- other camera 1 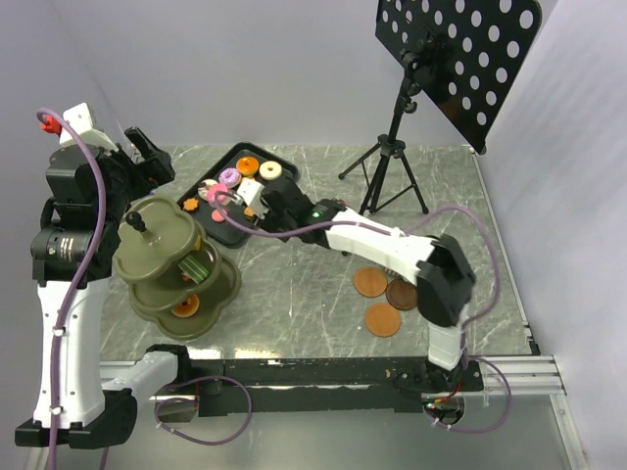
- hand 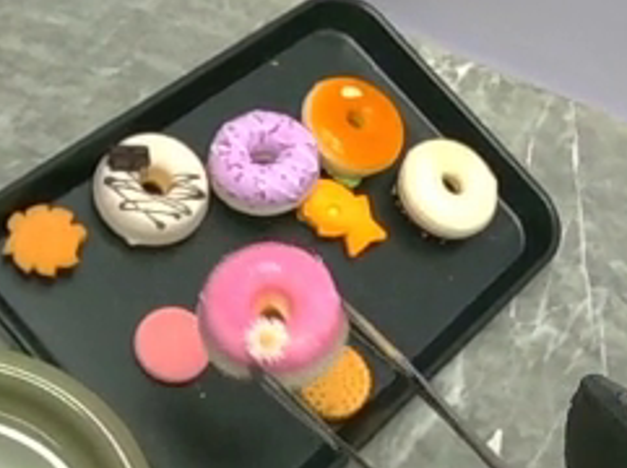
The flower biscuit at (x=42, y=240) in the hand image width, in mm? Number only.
41
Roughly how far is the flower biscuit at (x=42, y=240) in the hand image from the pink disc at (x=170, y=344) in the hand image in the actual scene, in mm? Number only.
93
